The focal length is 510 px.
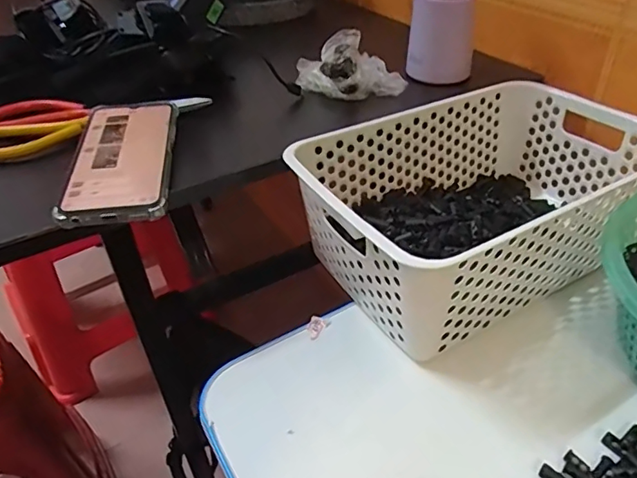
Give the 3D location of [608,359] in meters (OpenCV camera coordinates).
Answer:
(0.225, 0.093, 0.387)

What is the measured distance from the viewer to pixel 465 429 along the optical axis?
344 mm

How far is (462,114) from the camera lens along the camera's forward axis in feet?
1.773

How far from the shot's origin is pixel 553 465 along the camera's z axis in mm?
317

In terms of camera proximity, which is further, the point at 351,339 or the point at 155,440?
the point at 155,440

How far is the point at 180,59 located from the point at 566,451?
1.639 ft

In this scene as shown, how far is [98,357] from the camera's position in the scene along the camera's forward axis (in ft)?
3.673

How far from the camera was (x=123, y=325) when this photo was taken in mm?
1130

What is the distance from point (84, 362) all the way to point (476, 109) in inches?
38.56

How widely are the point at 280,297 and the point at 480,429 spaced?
39.3cm

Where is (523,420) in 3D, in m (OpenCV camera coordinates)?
(0.143, 0.126, 0.349)

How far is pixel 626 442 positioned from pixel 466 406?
0.102 m

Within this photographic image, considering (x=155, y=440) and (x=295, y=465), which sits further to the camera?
(x=155, y=440)

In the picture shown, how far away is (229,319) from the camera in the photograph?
68.6cm

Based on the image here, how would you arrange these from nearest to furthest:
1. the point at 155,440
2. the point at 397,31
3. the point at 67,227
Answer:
the point at 67,227 → the point at 397,31 → the point at 155,440

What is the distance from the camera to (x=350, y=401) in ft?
1.203

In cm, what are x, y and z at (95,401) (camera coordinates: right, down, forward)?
(-47.5, 34.7, 112.3)

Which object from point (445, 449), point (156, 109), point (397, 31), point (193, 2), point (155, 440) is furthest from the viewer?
point (155, 440)

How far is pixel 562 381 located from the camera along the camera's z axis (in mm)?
372

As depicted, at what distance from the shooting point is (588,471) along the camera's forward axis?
312 millimetres

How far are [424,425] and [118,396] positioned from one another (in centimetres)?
95.2

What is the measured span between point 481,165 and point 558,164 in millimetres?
81

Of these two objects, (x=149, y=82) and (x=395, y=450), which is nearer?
(x=395, y=450)
